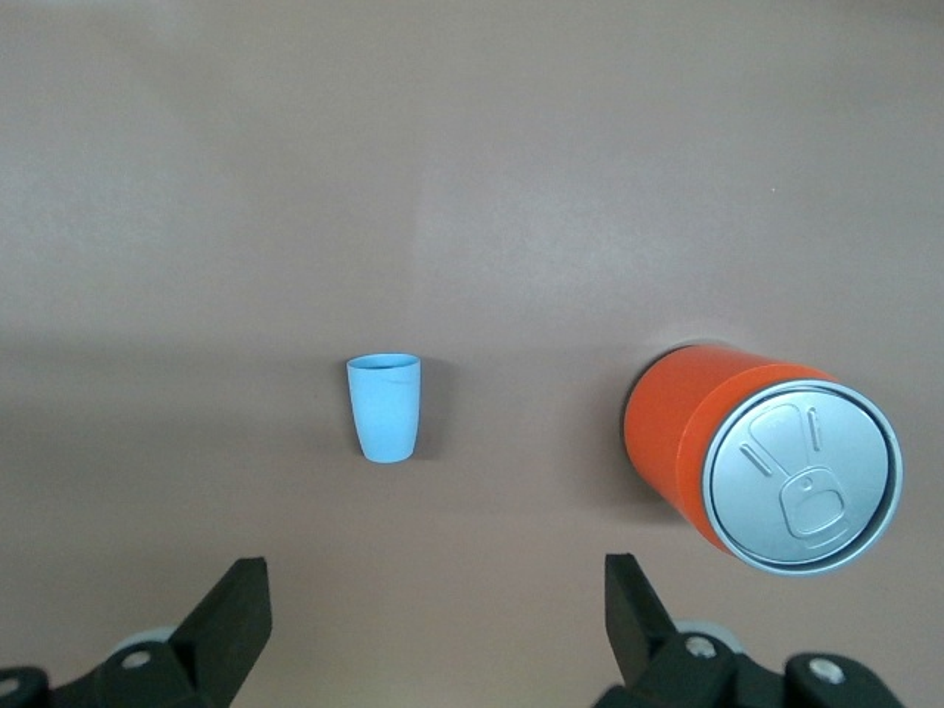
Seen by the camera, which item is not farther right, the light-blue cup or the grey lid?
the light-blue cup
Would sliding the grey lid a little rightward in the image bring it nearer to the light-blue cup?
no
